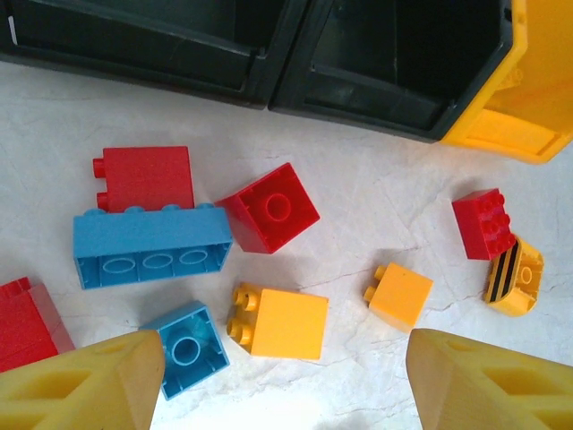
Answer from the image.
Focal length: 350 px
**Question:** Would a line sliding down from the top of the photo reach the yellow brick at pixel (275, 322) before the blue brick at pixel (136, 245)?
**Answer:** No

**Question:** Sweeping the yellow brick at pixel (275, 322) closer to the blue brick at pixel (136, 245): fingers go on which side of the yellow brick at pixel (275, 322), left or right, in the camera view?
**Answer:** Right

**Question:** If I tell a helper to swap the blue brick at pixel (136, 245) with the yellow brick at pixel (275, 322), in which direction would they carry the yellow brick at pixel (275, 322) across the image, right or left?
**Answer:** Left

